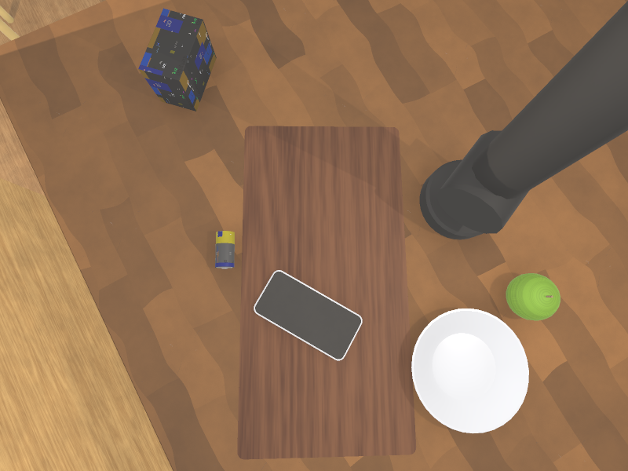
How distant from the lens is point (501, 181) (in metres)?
0.37

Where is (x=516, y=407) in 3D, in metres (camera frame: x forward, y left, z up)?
(0.473, -0.267, -0.228)

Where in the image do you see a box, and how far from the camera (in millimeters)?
(178, 60), 476 millimeters

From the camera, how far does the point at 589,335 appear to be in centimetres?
51.6

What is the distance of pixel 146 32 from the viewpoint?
571 mm

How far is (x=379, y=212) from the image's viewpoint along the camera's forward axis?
0.54 meters

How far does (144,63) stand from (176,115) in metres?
0.09

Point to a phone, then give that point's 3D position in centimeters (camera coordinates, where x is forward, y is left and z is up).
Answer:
[308,315], at (49.8, 0.8, -11.1)

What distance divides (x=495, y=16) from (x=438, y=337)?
1.762 feet

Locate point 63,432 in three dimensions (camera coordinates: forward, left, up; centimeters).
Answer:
(62.6, 43.8, -34.3)

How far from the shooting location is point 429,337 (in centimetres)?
49.2

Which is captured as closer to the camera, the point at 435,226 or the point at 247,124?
the point at 435,226

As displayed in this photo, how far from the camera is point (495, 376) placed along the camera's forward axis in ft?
1.63

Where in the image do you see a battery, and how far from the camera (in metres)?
[224, 250], 0.491 metres

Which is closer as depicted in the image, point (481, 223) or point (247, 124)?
point (481, 223)

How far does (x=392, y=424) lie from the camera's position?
0.48 metres

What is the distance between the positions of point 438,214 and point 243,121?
32.2 centimetres

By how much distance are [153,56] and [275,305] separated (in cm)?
37.3

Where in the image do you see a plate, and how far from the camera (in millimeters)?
(470, 370), 497 millimeters

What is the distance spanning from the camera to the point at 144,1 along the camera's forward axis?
580 mm

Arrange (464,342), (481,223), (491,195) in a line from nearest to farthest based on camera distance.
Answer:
(491,195), (481,223), (464,342)
